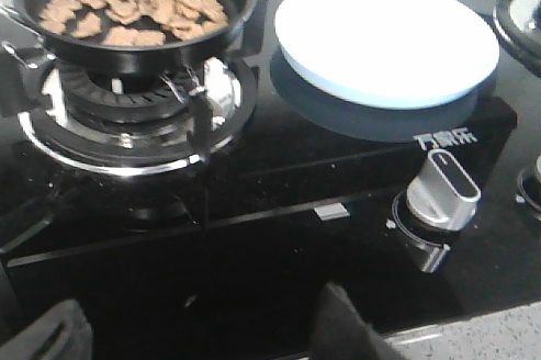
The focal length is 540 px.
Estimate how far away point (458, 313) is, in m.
0.30
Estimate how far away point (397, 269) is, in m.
0.32
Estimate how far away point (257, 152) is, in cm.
39.0
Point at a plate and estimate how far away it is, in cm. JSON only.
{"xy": [387, 45], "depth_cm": 47.7}
